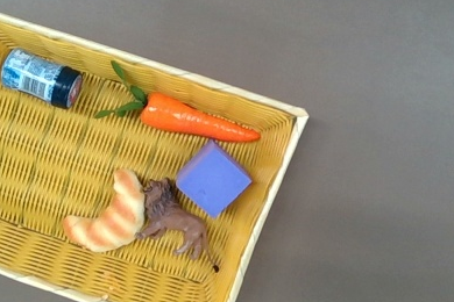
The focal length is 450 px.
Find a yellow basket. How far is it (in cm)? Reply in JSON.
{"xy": [18, 163], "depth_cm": 56.3}
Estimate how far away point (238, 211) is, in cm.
55.3
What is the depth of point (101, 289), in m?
0.516
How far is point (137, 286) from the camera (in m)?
0.535
